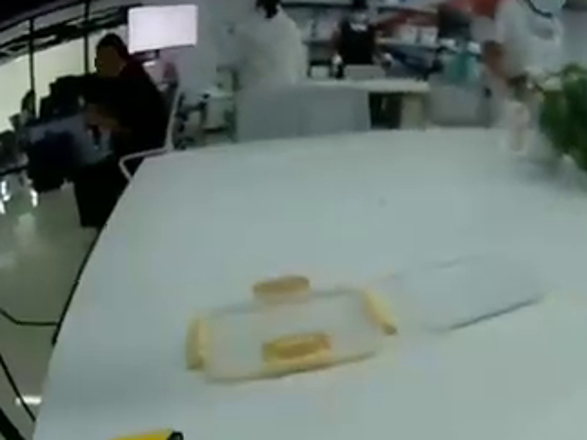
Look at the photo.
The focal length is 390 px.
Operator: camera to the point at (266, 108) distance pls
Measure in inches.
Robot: about 46.6 inches
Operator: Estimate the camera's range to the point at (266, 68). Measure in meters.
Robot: about 2.419 meters
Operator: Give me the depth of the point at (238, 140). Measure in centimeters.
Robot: about 118.1 centimeters
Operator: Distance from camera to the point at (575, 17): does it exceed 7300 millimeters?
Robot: no
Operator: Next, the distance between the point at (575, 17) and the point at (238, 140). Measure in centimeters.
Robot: about 606.8 centimeters
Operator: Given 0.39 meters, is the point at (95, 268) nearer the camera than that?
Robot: no
